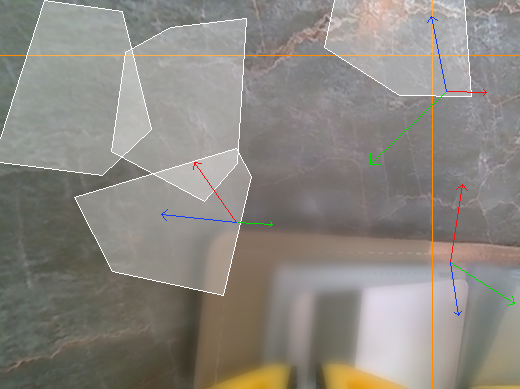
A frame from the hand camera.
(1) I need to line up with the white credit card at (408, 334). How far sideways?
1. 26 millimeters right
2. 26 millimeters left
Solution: 1
